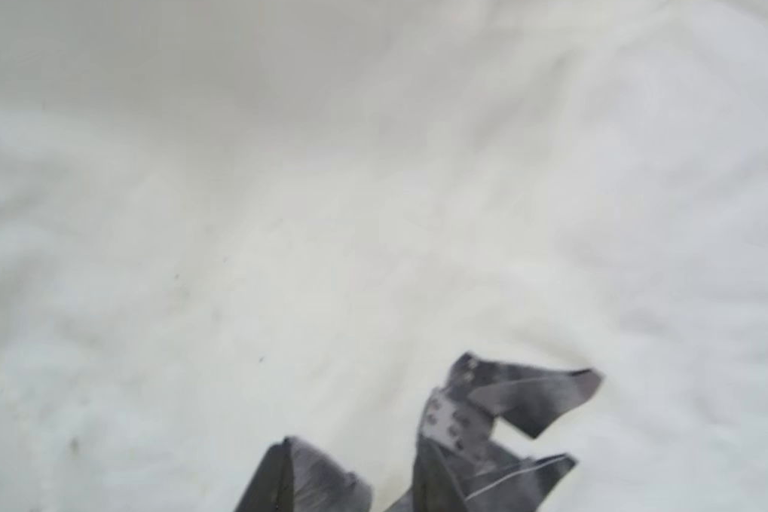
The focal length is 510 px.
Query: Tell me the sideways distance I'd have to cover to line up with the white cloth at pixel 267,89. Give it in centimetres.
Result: Left 2.6 centimetres.
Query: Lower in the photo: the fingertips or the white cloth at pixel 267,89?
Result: The fingertips.
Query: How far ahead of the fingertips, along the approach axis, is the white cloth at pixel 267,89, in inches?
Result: Approximately 4.0 inches.
